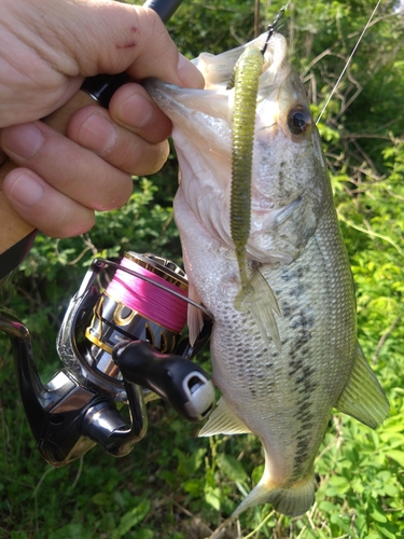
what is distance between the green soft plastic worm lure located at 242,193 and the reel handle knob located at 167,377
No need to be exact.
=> 8 centimeters.
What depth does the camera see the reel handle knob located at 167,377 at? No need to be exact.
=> 26 centimeters.
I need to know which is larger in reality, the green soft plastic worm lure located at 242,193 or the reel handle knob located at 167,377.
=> The green soft plastic worm lure.
